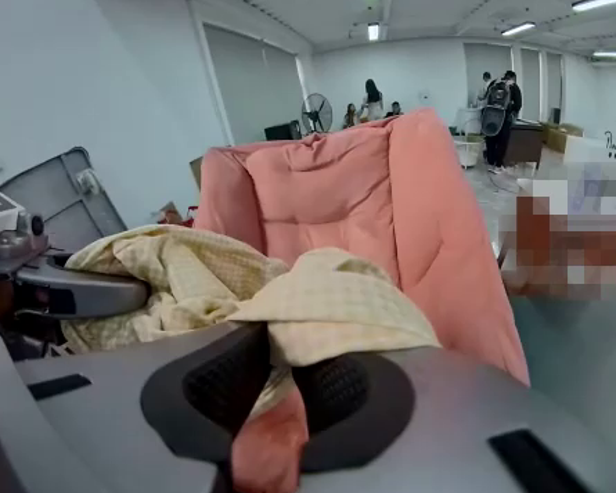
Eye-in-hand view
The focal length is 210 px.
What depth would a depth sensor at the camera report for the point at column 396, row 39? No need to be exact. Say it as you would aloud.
three thousand two hundred eighty-two millimetres
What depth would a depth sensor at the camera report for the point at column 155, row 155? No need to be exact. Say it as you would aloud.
one thousand two hundred ninety millimetres
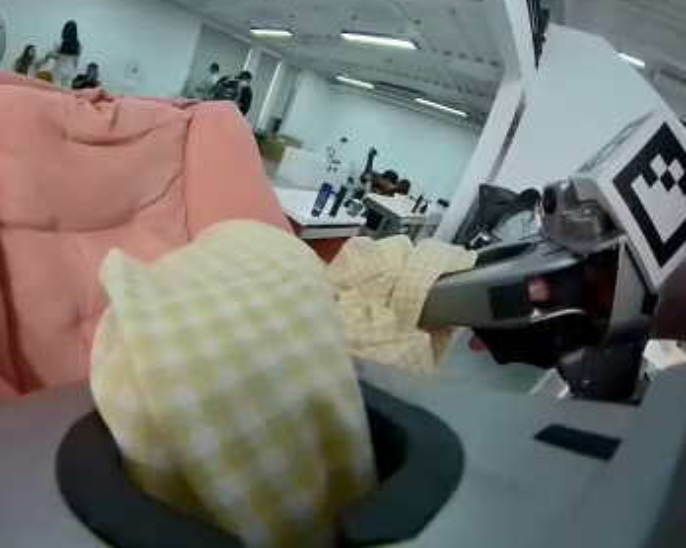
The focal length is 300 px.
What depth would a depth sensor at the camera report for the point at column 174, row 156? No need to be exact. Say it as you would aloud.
four hundred fifty millimetres
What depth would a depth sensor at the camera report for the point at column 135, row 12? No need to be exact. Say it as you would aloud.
two thousand eight hundred twenty-nine millimetres
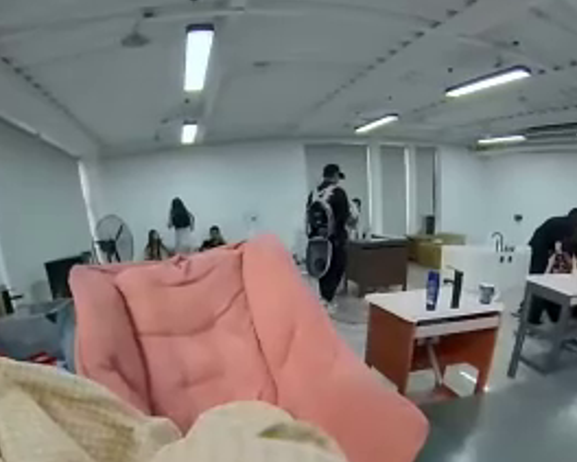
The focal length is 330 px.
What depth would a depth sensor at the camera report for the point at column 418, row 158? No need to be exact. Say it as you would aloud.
six thousand eight hundred fifty-five millimetres
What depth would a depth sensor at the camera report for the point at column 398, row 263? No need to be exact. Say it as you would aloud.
four thousand nine hundred sixty-five millimetres
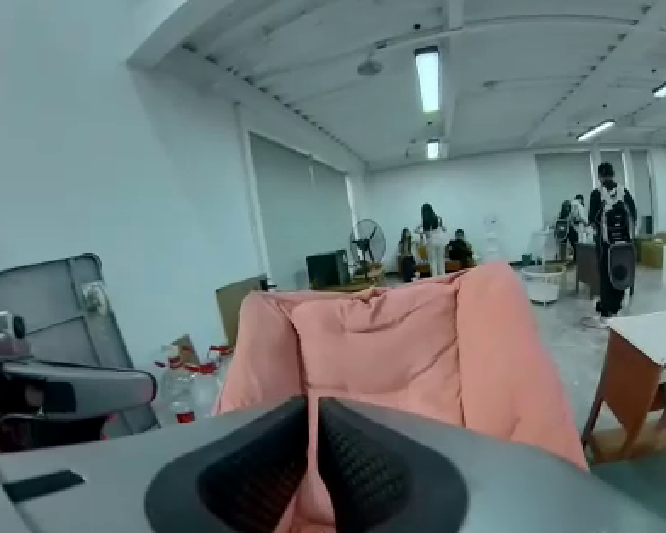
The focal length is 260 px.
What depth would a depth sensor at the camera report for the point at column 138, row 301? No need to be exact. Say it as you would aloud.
one thousand two hundred eighty-seven millimetres
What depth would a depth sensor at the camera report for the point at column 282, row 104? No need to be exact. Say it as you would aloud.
two thousand seven hundred seventy-two millimetres
